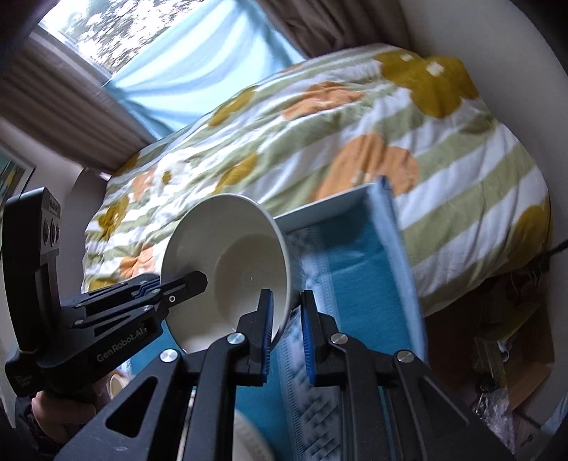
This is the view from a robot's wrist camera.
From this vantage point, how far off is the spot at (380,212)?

178 mm.

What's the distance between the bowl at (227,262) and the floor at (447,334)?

835 mm.

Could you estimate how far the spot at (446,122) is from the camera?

376 mm.

